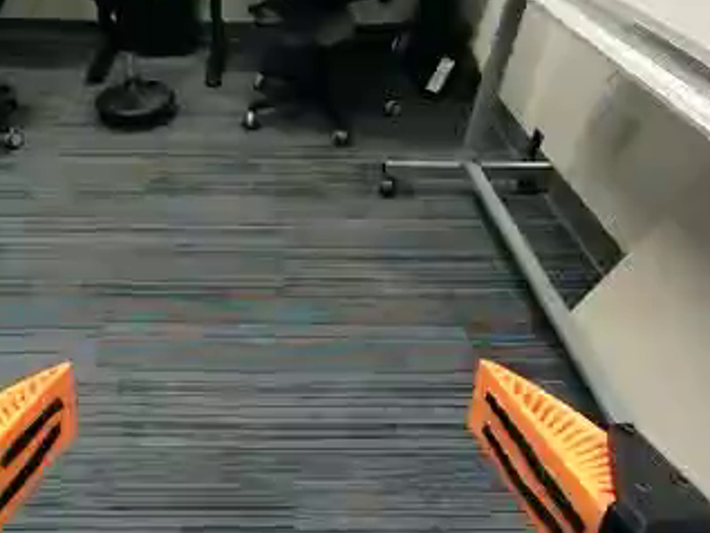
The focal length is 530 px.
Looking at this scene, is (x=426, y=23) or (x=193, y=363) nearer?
(x=193, y=363)

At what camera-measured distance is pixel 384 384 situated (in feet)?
4.104

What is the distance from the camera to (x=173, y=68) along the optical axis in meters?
2.454

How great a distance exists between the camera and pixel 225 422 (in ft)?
3.666

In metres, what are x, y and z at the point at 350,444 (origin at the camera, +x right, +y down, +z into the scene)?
(-0.015, 0.364, 1.124)

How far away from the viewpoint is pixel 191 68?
2.470 metres

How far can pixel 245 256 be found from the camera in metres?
1.517

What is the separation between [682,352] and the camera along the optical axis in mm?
1118

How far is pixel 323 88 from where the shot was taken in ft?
7.434

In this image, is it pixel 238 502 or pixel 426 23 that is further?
pixel 426 23

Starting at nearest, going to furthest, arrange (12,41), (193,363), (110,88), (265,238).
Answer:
(193,363)
(265,238)
(110,88)
(12,41)

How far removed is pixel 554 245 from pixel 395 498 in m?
0.979

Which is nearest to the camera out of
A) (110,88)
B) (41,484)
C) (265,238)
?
(41,484)

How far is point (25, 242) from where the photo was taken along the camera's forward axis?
4.708 feet

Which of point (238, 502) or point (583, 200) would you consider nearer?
point (238, 502)

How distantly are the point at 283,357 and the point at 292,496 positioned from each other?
33.3 cm

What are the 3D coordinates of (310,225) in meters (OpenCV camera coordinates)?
(-0.146, -0.131, 1.665)

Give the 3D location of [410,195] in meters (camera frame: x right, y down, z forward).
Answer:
(0.173, -0.237, 1.839)

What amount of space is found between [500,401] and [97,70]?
263.3 cm

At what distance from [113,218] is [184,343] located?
57.6 cm

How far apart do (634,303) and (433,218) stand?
25.85 inches

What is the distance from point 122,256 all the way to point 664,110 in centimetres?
143.0

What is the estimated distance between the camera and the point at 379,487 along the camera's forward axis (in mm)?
1069
